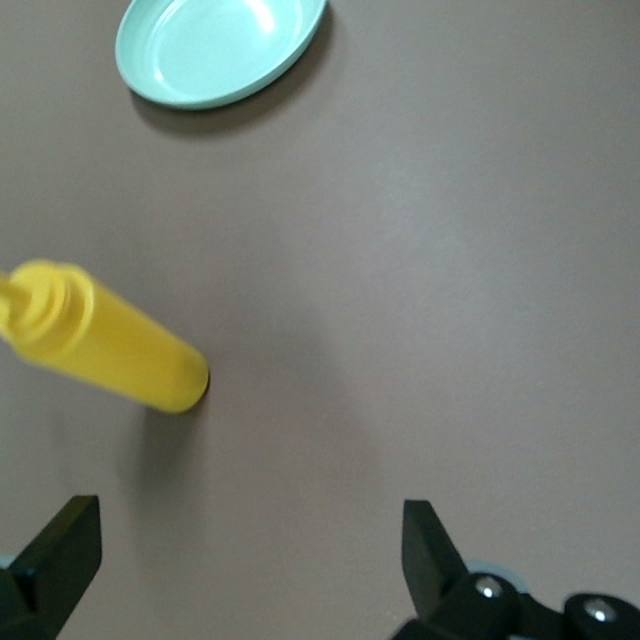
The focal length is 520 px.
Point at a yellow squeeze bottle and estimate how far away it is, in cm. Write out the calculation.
Position in the image: (56, 316)
Opposite edges: (45, 366), (102, 287)
Apparent span = sqrt((102 - 45)**2 + (366 - 287)**2) = 97 px
Actual span ~ 4.4 cm
Distance from the camera = focal length * actual span / apparent span = 520 * 4.4 / 97 = 23.6 cm
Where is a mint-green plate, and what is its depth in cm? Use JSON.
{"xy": [187, 54], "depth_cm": 46.6}
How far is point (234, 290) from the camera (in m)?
0.375
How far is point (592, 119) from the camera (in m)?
0.344
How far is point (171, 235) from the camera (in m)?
0.409
